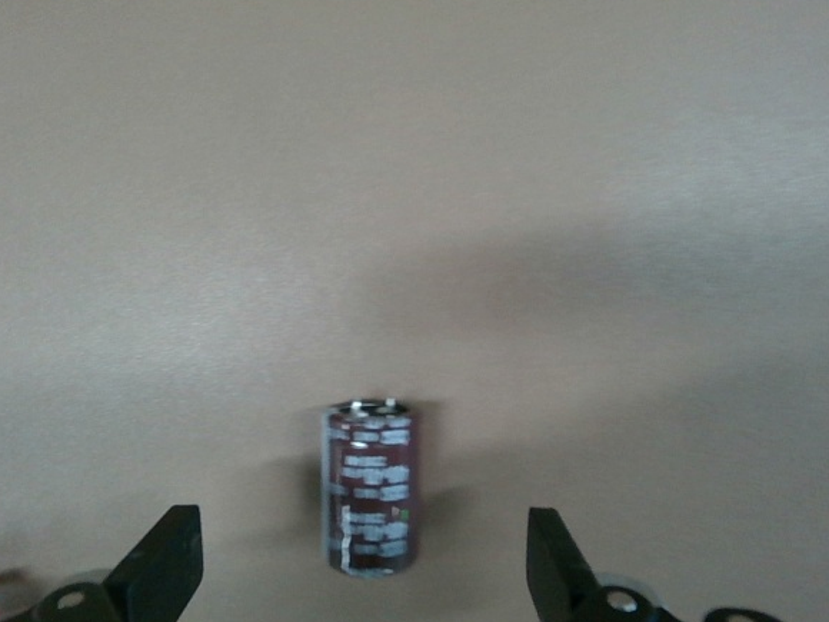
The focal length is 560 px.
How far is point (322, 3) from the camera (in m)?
0.178
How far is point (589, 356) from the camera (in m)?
0.178
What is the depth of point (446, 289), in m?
0.180
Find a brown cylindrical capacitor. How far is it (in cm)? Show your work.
Location: (370, 494)
Opposite edges: (323, 488), (418, 488)
Span in pixels = 418 - 323 = 95 px
Real span ~ 2.7 cm
Distance = focal length * real span / span in pixels = 560 * 2.7 / 95 = 15.9 cm
